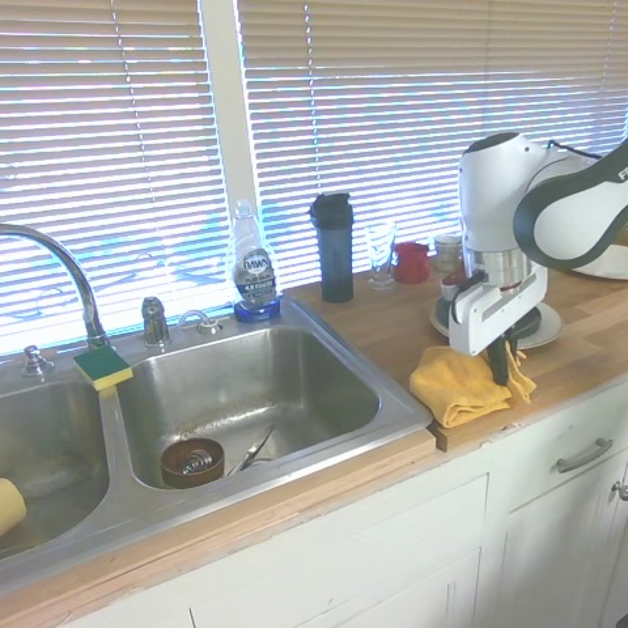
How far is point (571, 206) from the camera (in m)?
0.52
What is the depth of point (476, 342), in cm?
67.3
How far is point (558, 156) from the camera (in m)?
0.60
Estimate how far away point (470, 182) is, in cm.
62.5
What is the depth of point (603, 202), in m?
0.51
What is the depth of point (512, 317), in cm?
72.4
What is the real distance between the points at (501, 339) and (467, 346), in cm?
9.2
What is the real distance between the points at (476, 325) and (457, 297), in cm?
4.8
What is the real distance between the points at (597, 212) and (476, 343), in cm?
22.9
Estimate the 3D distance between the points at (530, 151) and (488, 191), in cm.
6.6
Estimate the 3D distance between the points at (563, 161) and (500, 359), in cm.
28.7
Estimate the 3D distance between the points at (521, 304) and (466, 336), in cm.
12.8
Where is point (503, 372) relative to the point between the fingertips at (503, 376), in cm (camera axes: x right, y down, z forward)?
-0.5, -0.8, -1.7
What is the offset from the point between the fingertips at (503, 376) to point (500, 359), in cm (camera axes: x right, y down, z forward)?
-1.2, -2.8, -3.1
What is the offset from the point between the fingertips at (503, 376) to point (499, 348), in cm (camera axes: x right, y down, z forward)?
-1.7, -4.4, -4.3
